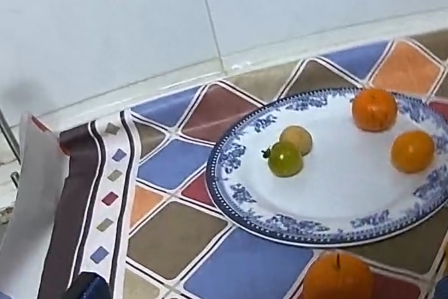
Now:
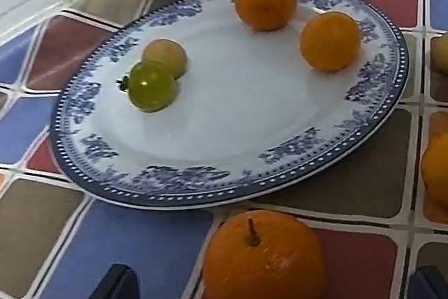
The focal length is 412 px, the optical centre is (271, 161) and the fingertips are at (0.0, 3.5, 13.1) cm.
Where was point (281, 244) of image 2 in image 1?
[352, 273]
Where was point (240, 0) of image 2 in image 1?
[357, 106]
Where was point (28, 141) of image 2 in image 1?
[184, 175]
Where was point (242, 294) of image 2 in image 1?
[323, 296]
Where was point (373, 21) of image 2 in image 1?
[447, 137]
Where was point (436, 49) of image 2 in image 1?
out of view
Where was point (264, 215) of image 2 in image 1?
[346, 255]
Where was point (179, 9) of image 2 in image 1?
[309, 99]
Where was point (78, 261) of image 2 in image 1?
[217, 264]
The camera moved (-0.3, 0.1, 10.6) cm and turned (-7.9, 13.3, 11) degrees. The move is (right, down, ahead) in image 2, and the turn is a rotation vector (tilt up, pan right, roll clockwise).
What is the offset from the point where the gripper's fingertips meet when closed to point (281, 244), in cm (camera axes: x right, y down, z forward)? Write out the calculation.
In image 1: (352, 273)
Lens distortion: too large to triangulate
Depth ≈ 12.4 cm
Right of the camera = (x - centre x) × depth / focal length = (281 - 271) × 12.4 / 412 = 0.3 cm
Down from the camera = (y - centre y) × depth / focal length = (244 - 161) × 12.4 / 412 = 2.5 cm
From the fingertips = (right, down, depth) - fingertips = (0.3, 2.5, 12.4) - (0.0, 3.5, 13.1) = (0.3, -1.0, -0.7) cm
If I closed now, would that point be between the fingertips? maybe
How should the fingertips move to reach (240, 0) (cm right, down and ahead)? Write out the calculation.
In image 1: (357, 106)
Lens distortion: too large to triangulate
Depth ≈ 25.9 cm
Right of the camera ≈ -2.0 cm
Down from the camera ≈ -10.7 cm
From the fingertips = (right, down, depth) - fingertips = (-2.0, -10.7, 25.9) - (0.0, 3.5, 13.1) = (-2.0, -14.2, 12.8) cm
If I closed now, would that point be between the fingertips? no
